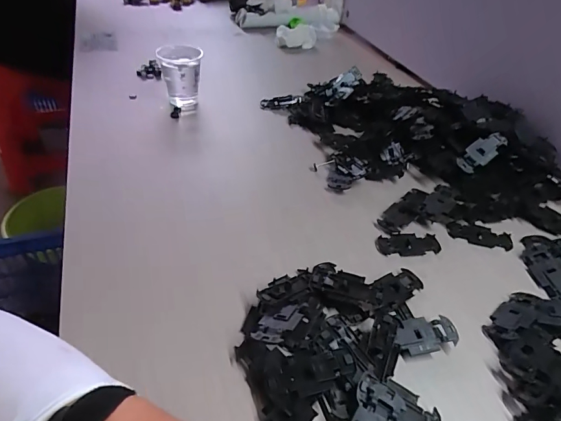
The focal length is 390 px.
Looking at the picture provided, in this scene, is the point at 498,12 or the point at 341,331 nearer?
the point at 341,331

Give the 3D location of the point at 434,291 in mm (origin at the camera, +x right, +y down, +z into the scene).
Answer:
(145, 76, 368)

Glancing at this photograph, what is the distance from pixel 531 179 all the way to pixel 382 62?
0.399 m

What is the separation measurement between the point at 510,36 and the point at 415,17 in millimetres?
398

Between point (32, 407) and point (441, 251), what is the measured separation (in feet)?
1.188

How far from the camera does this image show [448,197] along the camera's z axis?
1.474 ft

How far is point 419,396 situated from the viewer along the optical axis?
282mm

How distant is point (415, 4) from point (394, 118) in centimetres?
68.3

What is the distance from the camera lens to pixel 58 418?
0.206 meters

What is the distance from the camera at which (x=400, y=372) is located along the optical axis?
0.294 meters

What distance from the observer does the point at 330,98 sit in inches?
23.53

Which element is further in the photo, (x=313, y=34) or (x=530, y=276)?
(x=313, y=34)

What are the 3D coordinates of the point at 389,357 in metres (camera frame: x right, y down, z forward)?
(0.083, 0.113, 0.299)

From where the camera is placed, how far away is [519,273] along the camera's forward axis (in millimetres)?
394

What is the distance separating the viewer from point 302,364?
11.11 inches

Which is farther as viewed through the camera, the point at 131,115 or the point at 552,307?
the point at 131,115

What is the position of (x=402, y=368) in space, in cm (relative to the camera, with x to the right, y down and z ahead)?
(9.3, 12.0, 29.7)

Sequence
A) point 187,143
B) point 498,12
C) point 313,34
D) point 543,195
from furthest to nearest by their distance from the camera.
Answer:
1. point 498,12
2. point 313,34
3. point 187,143
4. point 543,195

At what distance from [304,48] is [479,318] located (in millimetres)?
658

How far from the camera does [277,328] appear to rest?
11.83 inches

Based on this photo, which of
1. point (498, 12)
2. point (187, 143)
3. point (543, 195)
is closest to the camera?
point (543, 195)

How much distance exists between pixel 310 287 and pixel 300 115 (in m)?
0.313

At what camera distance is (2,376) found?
232 mm
